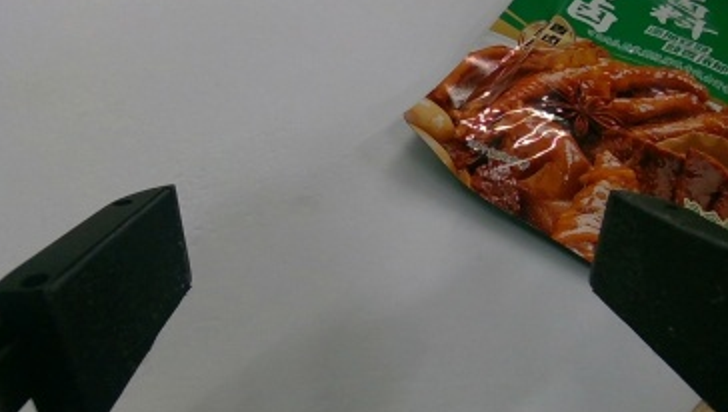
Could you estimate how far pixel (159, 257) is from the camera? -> 8.2cm
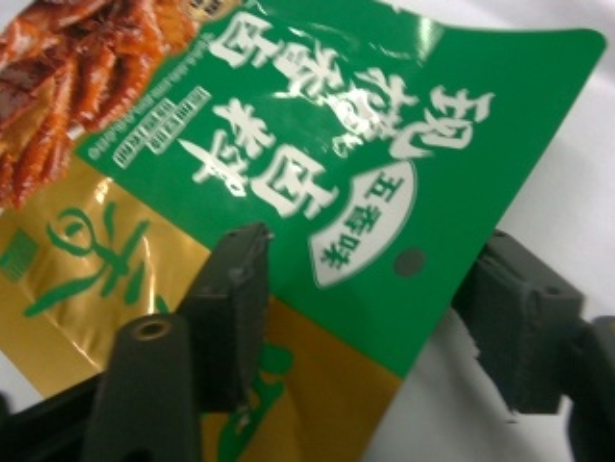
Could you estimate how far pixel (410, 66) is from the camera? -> 13.3cm
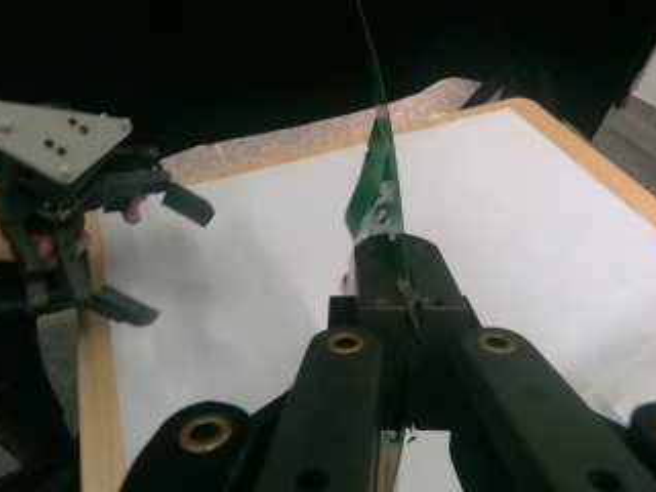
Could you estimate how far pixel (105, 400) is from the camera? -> 33.1cm
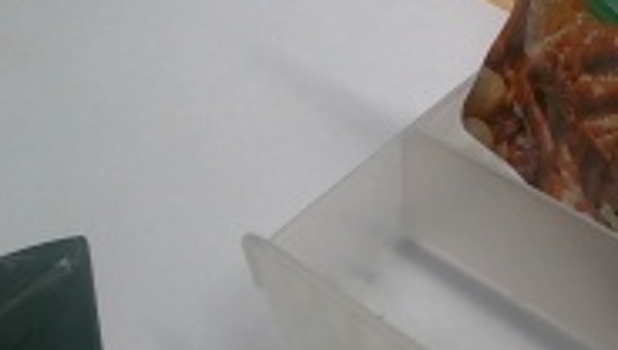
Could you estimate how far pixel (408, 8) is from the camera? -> 47.1cm
